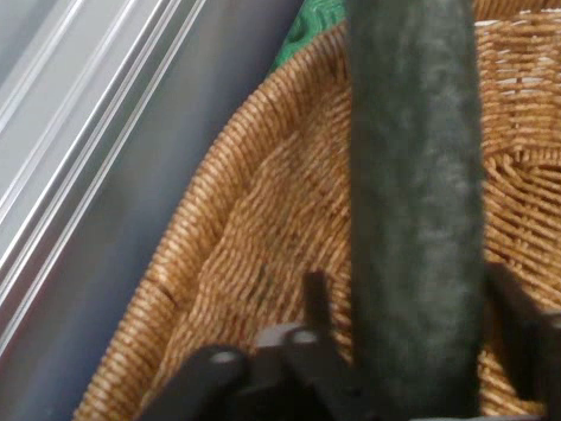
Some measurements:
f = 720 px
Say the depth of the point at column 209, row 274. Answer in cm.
Looks like 25.2 centimeters.
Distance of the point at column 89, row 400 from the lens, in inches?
8.6 inches or so.
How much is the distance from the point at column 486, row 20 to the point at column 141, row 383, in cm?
About 17.8 centimeters apart.
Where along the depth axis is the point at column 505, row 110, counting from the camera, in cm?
That's 29.0 centimeters.
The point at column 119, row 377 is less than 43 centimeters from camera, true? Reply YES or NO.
YES.
